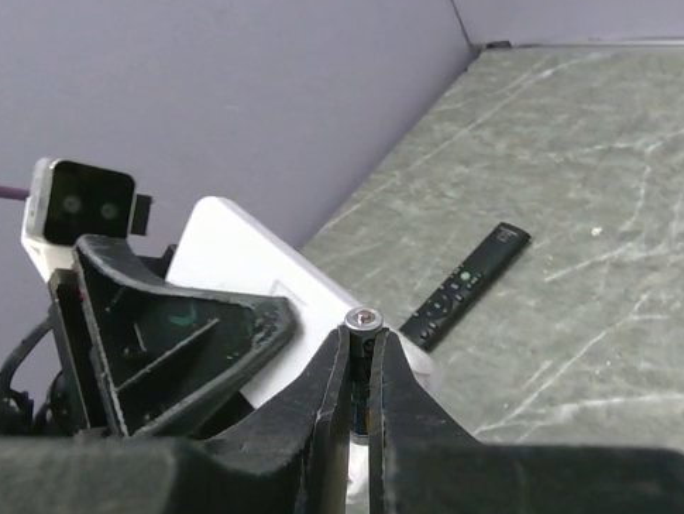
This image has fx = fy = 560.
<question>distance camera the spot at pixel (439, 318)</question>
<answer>0.506m</answer>
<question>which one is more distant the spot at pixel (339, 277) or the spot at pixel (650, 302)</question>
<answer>the spot at pixel (339, 277)</answer>
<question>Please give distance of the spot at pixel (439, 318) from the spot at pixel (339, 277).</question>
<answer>0.162m</answer>
